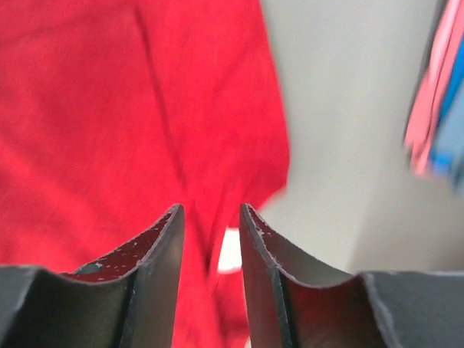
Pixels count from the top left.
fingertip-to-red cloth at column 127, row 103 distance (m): 0.134
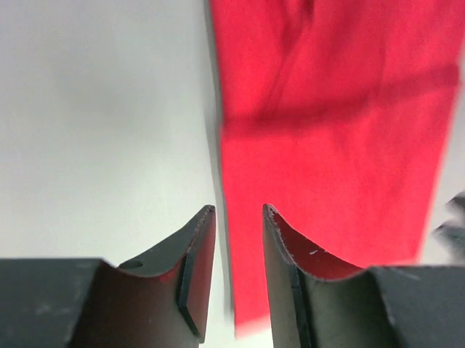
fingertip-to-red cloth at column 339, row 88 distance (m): 0.158
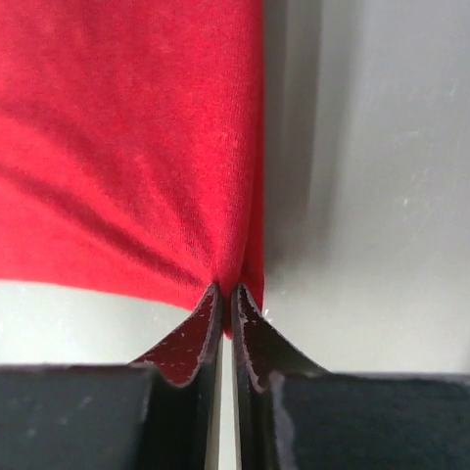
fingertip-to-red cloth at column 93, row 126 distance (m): 0.080
